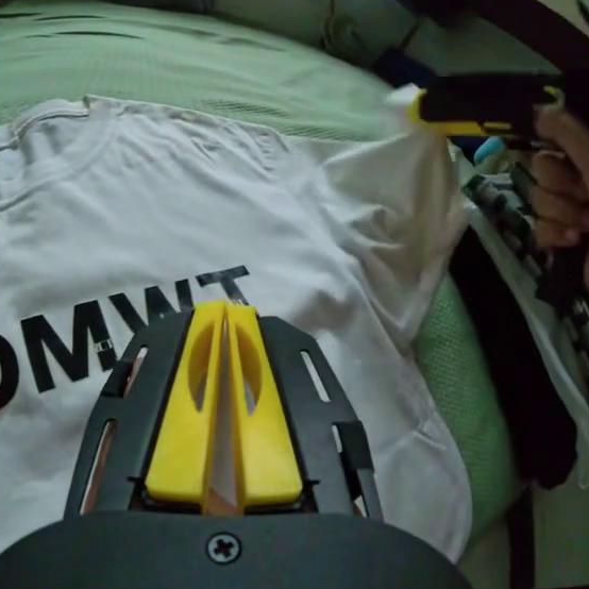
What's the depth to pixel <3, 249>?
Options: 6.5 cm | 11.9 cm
11.9 cm
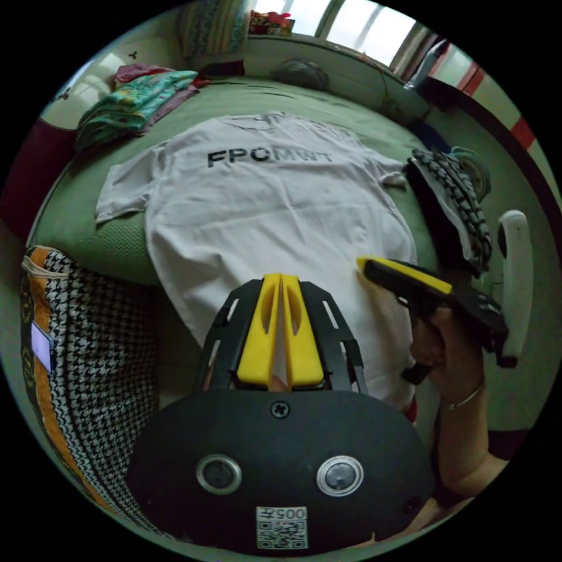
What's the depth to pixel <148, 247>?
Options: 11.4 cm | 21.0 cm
21.0 cm
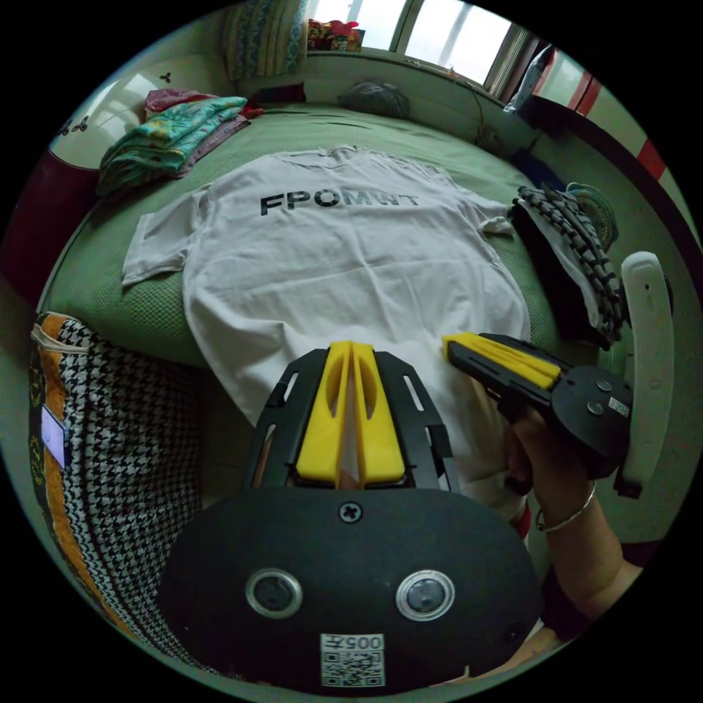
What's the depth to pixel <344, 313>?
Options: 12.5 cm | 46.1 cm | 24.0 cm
24.0 cm
